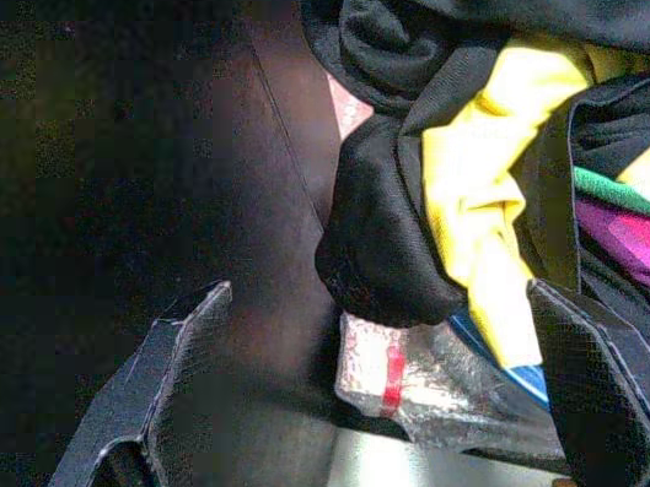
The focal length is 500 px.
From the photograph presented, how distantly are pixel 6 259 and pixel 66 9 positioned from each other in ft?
0.24

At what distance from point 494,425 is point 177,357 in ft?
1.44

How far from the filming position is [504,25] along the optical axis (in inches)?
6.76

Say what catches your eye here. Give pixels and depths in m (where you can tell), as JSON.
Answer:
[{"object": "yellow cloth", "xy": [477, 176], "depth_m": 0.172}, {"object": "crinkly clear plastic bag", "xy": [409, 371]}]

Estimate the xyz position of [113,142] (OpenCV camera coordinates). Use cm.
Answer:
(-7.2, -3.4, 17.1)

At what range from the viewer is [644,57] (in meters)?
0.16

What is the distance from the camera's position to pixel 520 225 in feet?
0.59

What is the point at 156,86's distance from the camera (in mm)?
191

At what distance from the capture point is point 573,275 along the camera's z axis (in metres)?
0.16

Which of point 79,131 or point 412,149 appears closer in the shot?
point 79,131

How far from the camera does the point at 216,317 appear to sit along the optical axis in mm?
107

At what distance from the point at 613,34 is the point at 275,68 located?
20.7 cm

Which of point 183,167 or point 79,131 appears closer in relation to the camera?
point 79,131

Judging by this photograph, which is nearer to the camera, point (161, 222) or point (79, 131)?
point (79, 131)

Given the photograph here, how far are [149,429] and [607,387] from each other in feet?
0.23

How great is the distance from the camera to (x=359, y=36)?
0.642 feet

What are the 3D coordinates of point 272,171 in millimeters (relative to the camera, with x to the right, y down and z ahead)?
(-35, -48, 338)

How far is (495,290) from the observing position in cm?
17.2
